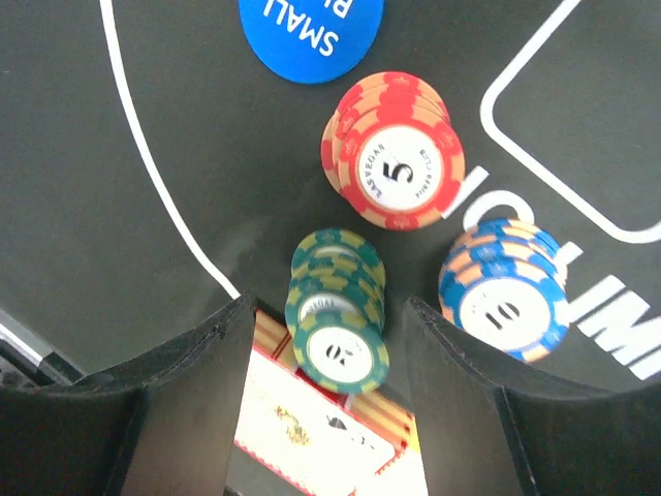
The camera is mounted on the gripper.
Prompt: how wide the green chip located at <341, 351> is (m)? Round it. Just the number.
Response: 0.04

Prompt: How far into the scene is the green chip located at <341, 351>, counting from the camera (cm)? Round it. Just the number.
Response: 16

